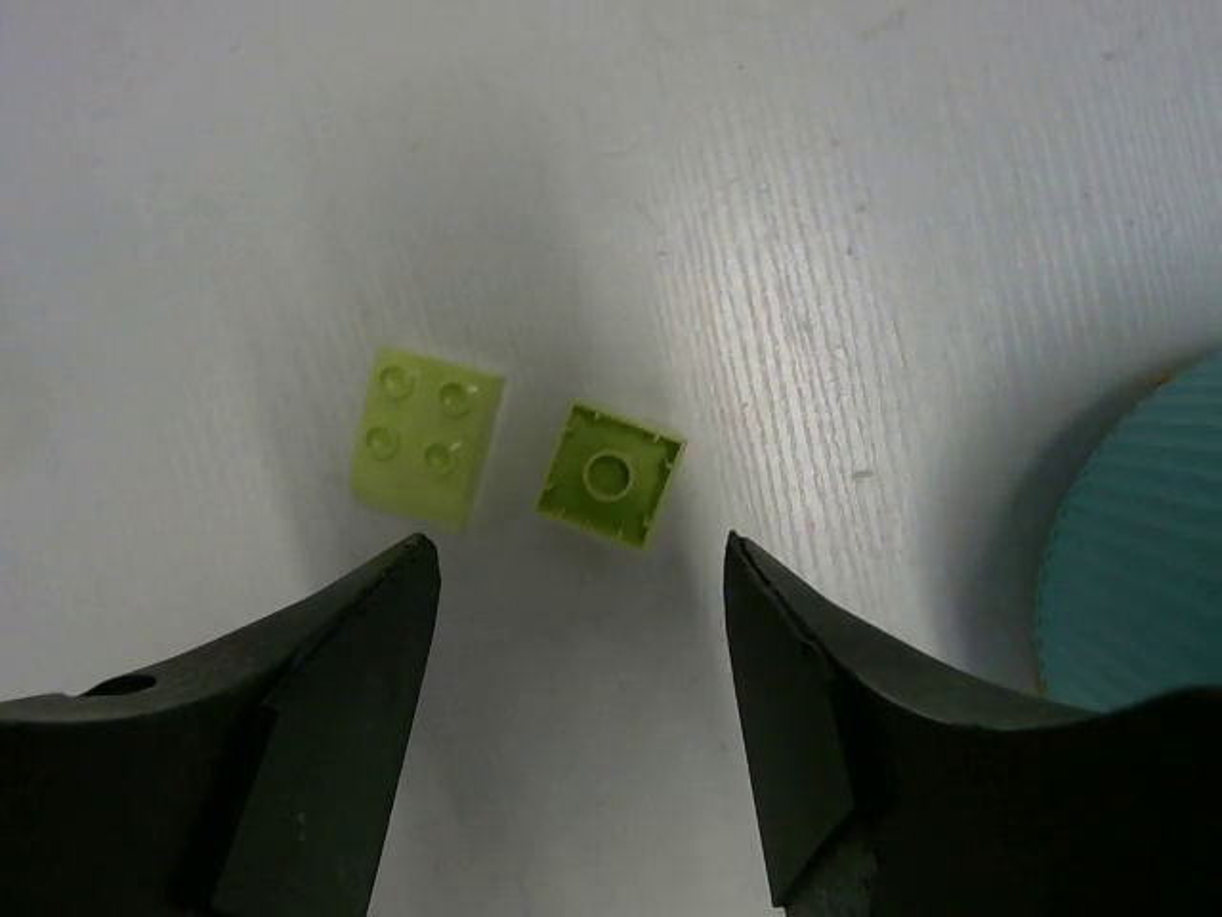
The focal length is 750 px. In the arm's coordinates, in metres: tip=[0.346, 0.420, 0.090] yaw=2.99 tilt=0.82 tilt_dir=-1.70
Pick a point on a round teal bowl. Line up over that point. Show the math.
Round teal bowl: pixel (1131, 577)
Going straight down, the gripper lands at: (592, 522)
Offset right in the picture ≈ 0.112 m
Offset up in the picture ≈ -0.004 m
Picture right, in the arm's axes = (cos(yaw), sin(yaw)) = (cos(2.99), sin(2.99)) = (-0.989, 0.151)
Picture up, in the arm's axes = (-sin(yaw), cos(yaw)) = (-0.151, -0.989)
Move = offset right · picture right + offset up · picture up = 0.112 · (-0.989, 0.151) + (-0.004) · (-0.151, -0.989) = (-0.110, 0.021) m
Goal = tip + move = (0.346, 0.420) + (-0.110, 0.021) = (0.236, 0.441) m
Length of the move = √((-0.110)² + 0.021²) = 0.112 m
Lined up to begin with (within 0.02 m)? 0.112 ≥ 0.02, so no
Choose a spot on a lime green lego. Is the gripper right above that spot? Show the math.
Lime green lego: pixel (430, 409)
Going straight down, the gripper lands at: (592, 522)
Offset right in the picture ≈ -0.043 m
Offset up in the picture ≈ 0.029 m
Picture right, in the arm's axes = (cos(yaw), sin(yaw)) = (cos(2.99), sin(2.99)) = (-0.989, 0.151)
Picture up, in the arm's axes = (-sin(yaw), cos(yaw)) = (-0.151, -0.989)
Move = offset right · picture right + offset up · picture up = -0.043 · (-0.989, 0.151) + 0.029 · (-0.151, -0.989) = (0.038, -0.035) m
Goal = tip + move = (0.346, 0.420) + (0.038, -0.035) = (0.384, 0.385) m
Length of the move = √(0.038² + (-0.035)²) = 0.052 m
Lined up (within 0.02 m)? 0.052 ≥ 0.02, so no
